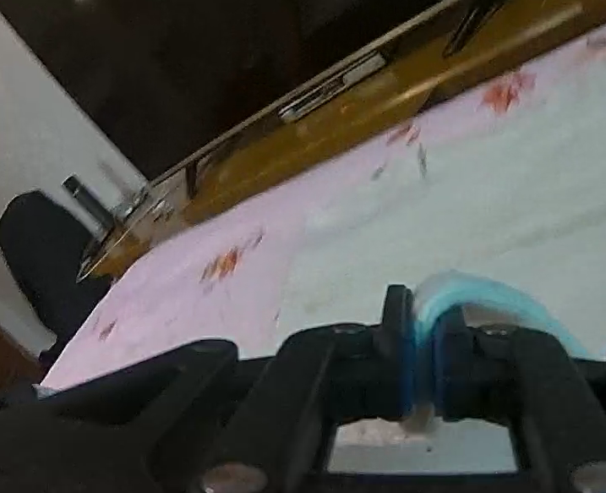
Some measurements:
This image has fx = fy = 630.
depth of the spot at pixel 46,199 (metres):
2.51
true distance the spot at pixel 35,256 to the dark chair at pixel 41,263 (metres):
0.05
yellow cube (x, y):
Not in this picture.
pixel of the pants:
Pants not visible.
